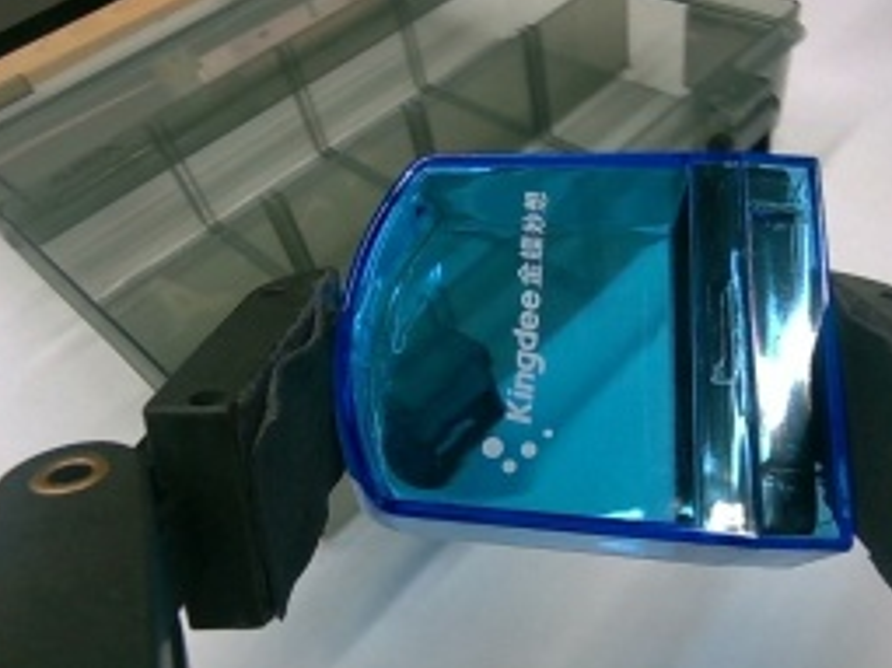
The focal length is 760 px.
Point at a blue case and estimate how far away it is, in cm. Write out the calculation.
Location: (589, 354)
Edge pixels: (337, 358), (837, 358)
Span in pixels = 837 - 337 = 500 px
Actual span ≈ 6.1 cm
Distance = focal length × actual span / span in pixels = 760 × 6.1 / 500 = 9.3 cm
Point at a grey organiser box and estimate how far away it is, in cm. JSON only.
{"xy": [183, 173], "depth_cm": 23.7}
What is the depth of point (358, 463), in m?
0.092
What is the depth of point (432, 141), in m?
0.222
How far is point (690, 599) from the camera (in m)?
0.154
